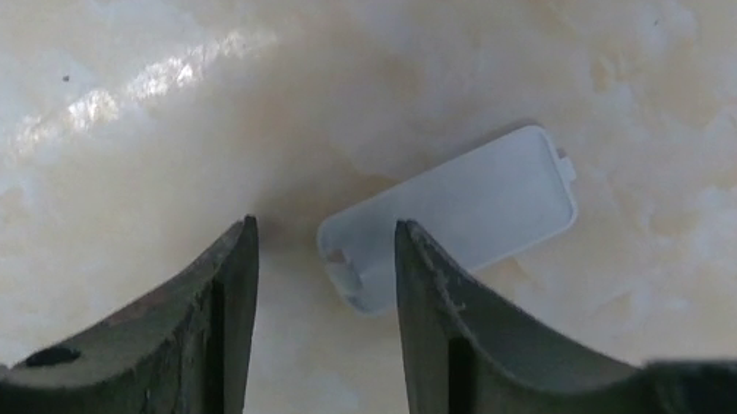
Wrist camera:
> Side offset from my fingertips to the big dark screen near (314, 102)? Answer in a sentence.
The camera can't see the big dark screen from here.
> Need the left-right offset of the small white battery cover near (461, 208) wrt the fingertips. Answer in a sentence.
The side offset from the fingertips to the small white battery cover near (461, 208) works out to 3.3 centimetres to the right.
